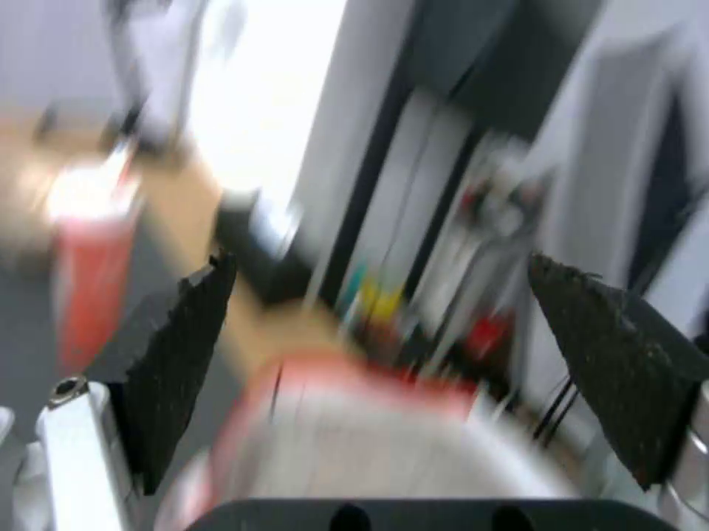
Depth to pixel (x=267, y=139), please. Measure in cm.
91.6

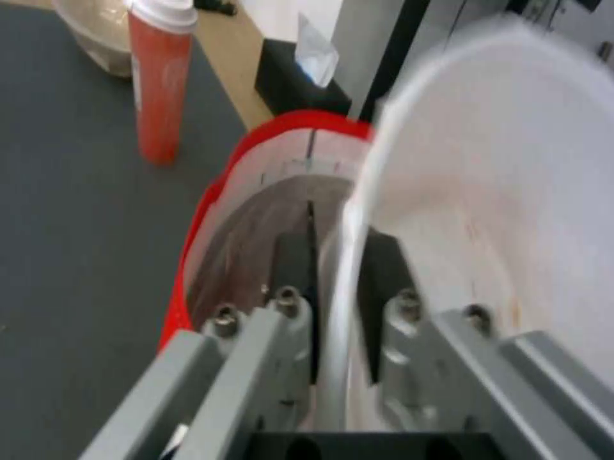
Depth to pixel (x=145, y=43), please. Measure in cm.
39.0

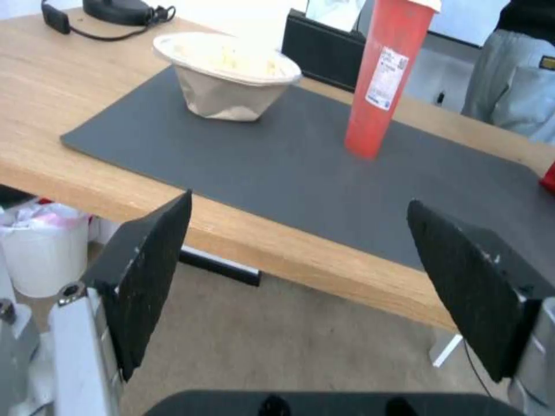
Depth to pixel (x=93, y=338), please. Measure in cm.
6.8

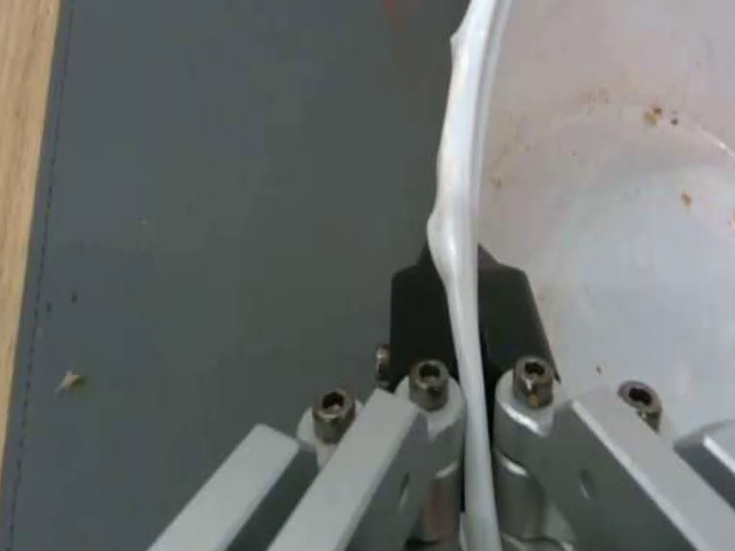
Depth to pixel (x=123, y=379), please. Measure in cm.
14.5

